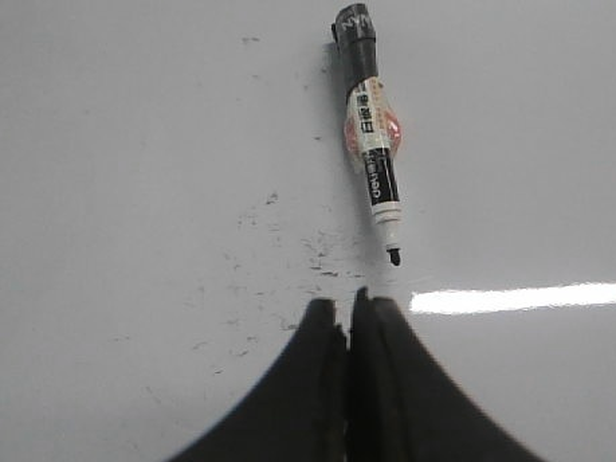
<question>Need depth of point column 97, row 265 from the camera.</question>
<answer>35.3 cm.</answer>
<question>How far back from the lens is the black marker at column 375, row 160?</question>
<answer>32.2 cm.</answer>
<question>Quick one: depth of point column 112, row 214?</question>
<answer>35.7 cm.</answer>
<question>Find the distance between the black marker at column 375, row 160 and the whiteboard at column 87, row 105.</question>
<answer>16.3 cm.</answer>
<question>From this vantage point, how far off is the whiteboard at column 87, row 105?</question>
<answer>36.8 cm.</answer>
<question>Depth estimate for point column 501, row 328, please.</question>
<answer>32.9 cm.</answer>
<question>Estimate the camera's range to point column 137, row 116.</question>
<answer>36.5 cm.</answer>
